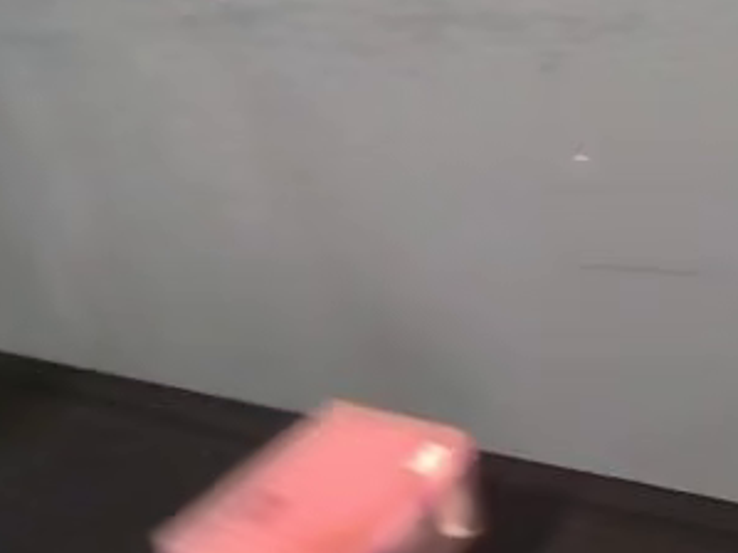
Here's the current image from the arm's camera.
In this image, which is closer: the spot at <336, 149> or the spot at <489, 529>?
the spot at <489, 529>
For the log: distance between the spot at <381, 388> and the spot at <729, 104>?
18.1 in
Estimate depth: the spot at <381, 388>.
37.7 in
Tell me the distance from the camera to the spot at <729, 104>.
24.7 in
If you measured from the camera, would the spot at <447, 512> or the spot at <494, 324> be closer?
the spot at <447, 512>
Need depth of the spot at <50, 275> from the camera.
47.1 in
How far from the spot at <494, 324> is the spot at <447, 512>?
16.3 in
